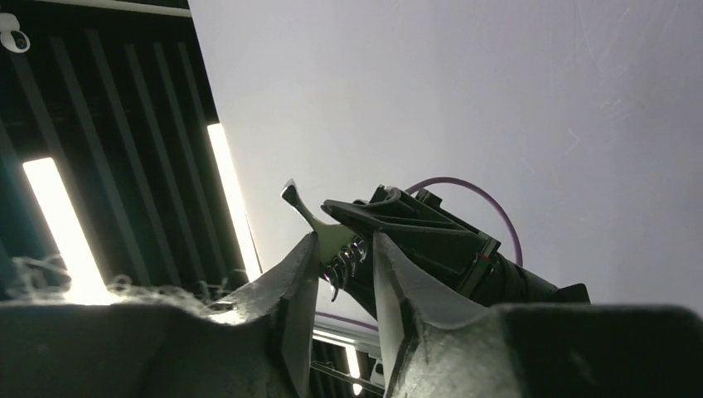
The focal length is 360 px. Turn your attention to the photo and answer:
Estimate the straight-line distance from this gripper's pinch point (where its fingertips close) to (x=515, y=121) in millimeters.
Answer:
488

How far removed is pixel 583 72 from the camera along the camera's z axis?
0.48 meters

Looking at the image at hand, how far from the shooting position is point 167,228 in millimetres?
2463

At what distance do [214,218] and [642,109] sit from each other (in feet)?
8.97

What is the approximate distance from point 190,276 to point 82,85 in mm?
1385

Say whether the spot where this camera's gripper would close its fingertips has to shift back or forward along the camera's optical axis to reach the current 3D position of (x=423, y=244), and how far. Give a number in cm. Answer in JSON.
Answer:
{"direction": "forward", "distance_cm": 2.4}

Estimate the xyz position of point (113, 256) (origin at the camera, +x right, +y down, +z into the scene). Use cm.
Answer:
(-143.6, 34.3, 216.6)

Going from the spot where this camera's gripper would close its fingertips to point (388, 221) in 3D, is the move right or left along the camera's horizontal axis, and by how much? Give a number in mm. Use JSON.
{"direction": "right", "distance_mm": 22}

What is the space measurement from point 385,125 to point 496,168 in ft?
0.67

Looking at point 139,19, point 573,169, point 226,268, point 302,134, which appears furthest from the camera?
point 226,268

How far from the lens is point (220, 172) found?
2818 mm

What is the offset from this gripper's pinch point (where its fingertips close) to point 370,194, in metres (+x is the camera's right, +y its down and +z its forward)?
(0.042, -0.028, 0.567)

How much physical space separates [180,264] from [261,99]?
84.26 inches

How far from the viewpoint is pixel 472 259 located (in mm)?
185

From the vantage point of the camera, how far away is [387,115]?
2.107ft

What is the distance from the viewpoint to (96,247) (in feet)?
6.84

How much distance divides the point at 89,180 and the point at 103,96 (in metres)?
0.51

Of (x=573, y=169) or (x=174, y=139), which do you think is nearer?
(x=573, y=169)

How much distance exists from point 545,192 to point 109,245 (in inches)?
93.91

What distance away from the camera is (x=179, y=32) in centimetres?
252.1

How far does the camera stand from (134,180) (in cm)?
228.3

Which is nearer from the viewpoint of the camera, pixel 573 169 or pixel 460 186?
pixel 573 169

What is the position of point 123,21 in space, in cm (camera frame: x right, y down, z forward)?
(-141.1, -111.4, 221.7)

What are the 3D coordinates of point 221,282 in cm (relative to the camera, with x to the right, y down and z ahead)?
(-100.8, 64.6, 281.5)

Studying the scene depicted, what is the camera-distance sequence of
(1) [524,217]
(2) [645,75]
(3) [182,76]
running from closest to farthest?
(2) [645,75], (1) [524,217], (3) [182,76]

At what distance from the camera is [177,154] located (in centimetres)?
252.2
